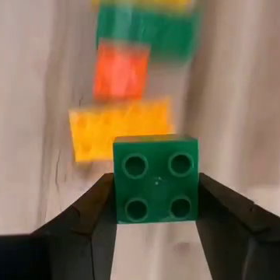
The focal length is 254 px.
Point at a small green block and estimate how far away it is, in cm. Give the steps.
Pixel: (156, 178)
Edges: (114, 180), (198, 178)
Span in pixels = sqrt((198 - 114)^2 + (180 - 178)^2) = 84 px
Physical span: about 3.0 cm
Distance = focal length * physical span / span in pixels = 254 * 3.0 / 84 = 9.1 cm
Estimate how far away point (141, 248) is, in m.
0.188
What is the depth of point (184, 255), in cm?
19.2
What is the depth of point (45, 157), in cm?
17.7
